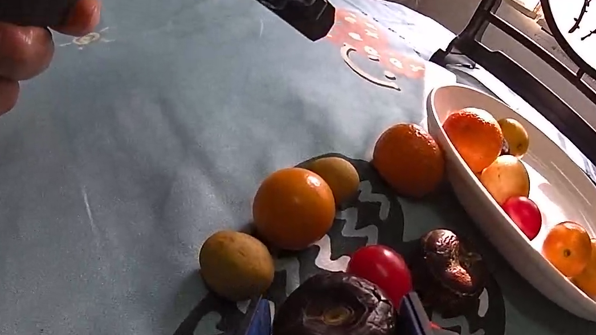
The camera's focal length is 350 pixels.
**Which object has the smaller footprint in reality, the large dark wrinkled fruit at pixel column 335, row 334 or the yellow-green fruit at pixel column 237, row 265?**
yellow-green fruit

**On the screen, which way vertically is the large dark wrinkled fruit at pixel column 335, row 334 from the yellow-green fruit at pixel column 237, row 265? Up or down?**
down

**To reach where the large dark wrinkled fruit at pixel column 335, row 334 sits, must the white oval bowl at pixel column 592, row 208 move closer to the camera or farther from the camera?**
closer

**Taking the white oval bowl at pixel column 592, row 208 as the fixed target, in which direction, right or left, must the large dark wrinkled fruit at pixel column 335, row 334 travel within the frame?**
right

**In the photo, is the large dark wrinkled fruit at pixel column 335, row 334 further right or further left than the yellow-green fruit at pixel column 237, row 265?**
right

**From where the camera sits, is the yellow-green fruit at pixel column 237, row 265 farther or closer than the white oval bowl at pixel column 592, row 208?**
closer

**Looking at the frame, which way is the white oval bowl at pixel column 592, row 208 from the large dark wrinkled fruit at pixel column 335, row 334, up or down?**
up

